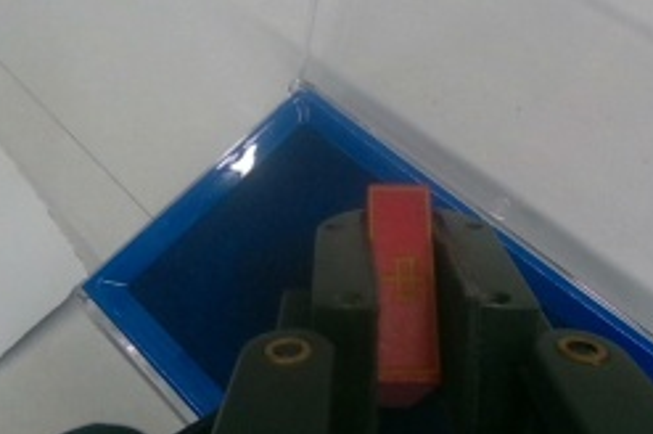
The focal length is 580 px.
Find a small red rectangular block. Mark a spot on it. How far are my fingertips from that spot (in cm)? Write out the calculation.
Where the fingertips would meet: at (393, 260), depth: about 11.2 cm
Small red rectangular block: at (408, 371), depth: about 8.8 cm
Forward = object depth - fingertip depth = 8.8 - 11.2 = -2.4 cm
Right of the fingertips: about 0.0 cm
Down from the fingertips: about 1.6 cm
Distance = sqrt(forward^2 + right^2 + down^2) = sqrt((-2.4)^2 + 0.0^2 + 1.6^2) = 2.9 cm
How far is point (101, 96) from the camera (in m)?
0.193
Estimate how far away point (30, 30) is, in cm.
20.9
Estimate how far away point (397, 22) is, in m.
0.197
